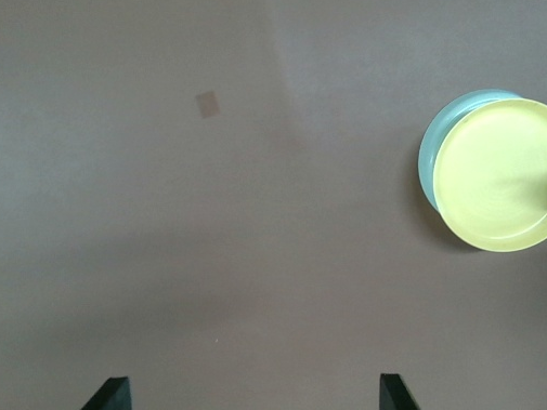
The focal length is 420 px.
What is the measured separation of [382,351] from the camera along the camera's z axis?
58.3 cm

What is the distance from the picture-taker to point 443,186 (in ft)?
1.774

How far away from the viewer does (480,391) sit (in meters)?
0.591

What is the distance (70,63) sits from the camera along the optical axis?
0.532 meters

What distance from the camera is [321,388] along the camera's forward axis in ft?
1.936

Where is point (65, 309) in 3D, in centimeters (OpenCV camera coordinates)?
(-28.6, 14.5, 57.4)

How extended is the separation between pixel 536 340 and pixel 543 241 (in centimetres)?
14.5

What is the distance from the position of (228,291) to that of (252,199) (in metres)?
0.131

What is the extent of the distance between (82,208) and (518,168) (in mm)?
572

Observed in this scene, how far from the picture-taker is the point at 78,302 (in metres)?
0.573

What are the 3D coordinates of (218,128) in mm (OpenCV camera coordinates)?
(-70, -97, 542)

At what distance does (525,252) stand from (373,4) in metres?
0.388

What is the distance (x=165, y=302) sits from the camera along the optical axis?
0.573 m

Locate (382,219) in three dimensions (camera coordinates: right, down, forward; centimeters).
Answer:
(14.6, 1.9, 55.8)

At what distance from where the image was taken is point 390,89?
0.536 meters

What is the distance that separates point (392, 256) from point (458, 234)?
3.52 inches

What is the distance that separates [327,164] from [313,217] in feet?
0.236

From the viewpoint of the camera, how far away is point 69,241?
0.562m
